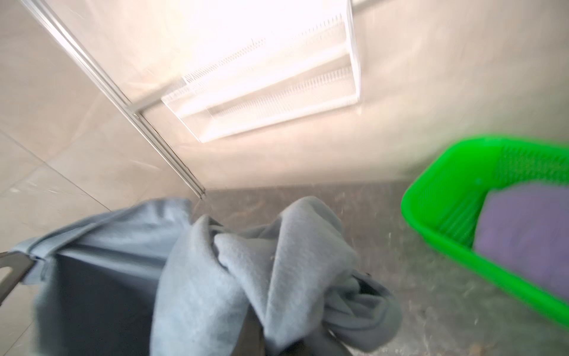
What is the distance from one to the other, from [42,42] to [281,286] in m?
0.910

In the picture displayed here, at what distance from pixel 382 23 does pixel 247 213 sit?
1.932 ft

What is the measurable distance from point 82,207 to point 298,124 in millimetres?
692

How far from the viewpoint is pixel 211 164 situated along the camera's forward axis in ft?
2.619

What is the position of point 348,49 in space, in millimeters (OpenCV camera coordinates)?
(111, -176, 294)

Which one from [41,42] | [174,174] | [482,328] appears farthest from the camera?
[174,174]

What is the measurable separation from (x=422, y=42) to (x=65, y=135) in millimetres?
915

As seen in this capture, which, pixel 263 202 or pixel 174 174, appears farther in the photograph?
pixel 174 174

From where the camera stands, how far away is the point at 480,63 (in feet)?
1.114

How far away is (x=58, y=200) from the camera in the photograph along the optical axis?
56.8 cm

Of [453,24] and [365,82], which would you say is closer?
[453,24]

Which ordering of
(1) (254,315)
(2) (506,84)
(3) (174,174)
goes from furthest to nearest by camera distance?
(3) (174,174)
(2) (506,84)
(1) (254,315)

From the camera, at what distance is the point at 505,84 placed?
0.346 meters

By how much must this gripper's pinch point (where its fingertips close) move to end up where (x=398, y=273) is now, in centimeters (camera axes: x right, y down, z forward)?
(25.3, 13.0, 30.7)

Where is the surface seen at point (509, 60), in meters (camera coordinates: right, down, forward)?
(0.384, -0.179, 0.325)

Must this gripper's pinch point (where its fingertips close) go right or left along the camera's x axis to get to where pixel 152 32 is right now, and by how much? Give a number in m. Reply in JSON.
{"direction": "left", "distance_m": 0.297}

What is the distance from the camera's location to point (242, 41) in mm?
436

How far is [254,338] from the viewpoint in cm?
6.2

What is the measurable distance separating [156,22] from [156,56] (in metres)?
0.082

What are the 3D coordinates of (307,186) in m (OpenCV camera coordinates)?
(0.114, 0.026, 0.670)

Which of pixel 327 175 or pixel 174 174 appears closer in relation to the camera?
pixel 327 175

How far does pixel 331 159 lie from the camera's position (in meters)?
0.581

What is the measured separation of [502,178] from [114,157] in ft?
3.483

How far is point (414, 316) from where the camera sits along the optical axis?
0.350 m

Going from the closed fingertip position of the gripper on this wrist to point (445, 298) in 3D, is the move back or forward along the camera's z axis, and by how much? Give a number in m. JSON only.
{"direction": "forward", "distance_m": 0.253}

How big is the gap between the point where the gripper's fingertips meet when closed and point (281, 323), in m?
0.028

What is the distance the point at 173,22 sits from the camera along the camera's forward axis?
1.510 ft
